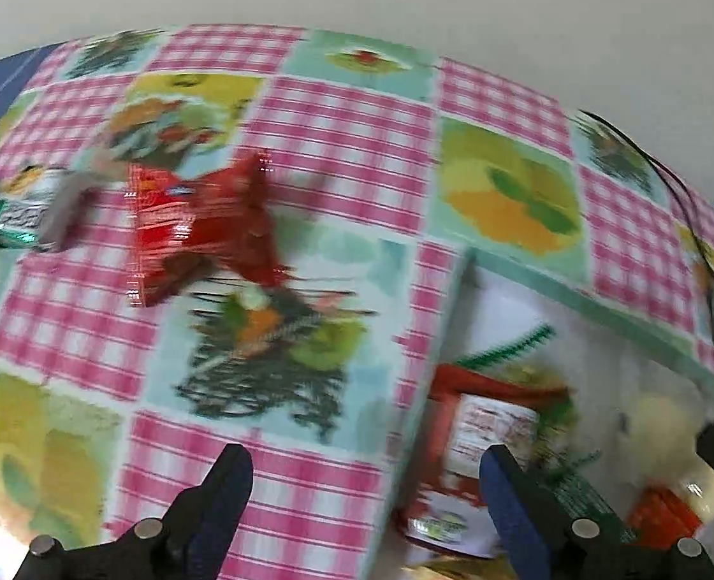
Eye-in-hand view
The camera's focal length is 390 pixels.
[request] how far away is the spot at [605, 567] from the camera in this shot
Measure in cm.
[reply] The spot at [605, 567] sits about 5.0 cm away.
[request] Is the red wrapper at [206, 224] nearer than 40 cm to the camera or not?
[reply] yes
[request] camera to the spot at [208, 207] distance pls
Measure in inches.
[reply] Its depth is about 6.4 in.
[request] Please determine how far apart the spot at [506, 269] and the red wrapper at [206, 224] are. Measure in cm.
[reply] They're about 14.9 cm apart.
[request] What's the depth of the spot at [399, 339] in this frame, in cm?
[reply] Somewhere near 19.6 cm.
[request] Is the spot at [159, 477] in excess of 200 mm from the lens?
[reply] no
